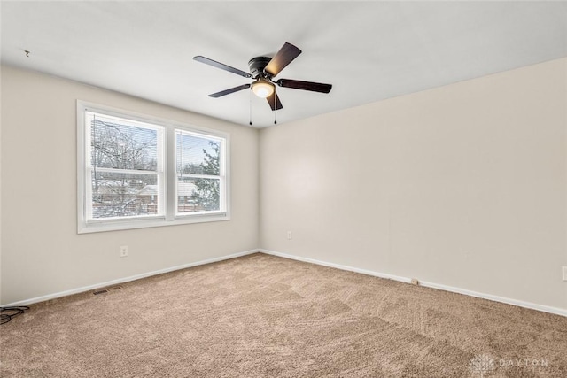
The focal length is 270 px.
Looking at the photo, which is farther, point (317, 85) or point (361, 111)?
point (361, 111)

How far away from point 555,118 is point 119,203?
4.81m

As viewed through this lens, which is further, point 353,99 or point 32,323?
point 353,99

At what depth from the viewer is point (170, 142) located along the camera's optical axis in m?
3.95

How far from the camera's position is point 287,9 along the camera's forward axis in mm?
1864

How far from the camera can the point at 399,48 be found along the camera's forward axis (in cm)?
237

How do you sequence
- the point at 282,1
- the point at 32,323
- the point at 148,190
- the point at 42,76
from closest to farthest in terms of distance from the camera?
the point at 282,1
the point at 32,323
the point at 42,76
the point at 148,190

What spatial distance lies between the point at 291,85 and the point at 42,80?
2617 mm

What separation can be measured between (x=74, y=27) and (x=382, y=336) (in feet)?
11.0

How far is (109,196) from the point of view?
339 centimetres

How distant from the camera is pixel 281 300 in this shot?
9.53ft

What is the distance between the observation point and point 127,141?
356 centimetres

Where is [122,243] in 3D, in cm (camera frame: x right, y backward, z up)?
(-203, -345, -69)

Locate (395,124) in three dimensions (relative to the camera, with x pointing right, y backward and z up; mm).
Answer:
(1459, -3555, 842)

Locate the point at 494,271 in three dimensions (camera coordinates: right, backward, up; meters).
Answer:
(2.20, -2.85, -0.86)

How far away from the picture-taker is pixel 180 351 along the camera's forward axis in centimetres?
197

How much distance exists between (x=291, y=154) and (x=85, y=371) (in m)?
3.75

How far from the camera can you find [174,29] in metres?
2.09

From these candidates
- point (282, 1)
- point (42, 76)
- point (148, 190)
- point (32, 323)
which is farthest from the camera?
point (148, 190)

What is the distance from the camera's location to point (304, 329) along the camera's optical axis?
7.46ft

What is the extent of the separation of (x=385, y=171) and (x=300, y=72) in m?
1.75

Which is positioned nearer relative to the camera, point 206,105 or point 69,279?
point 69,279

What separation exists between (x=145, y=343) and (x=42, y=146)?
2.33 m
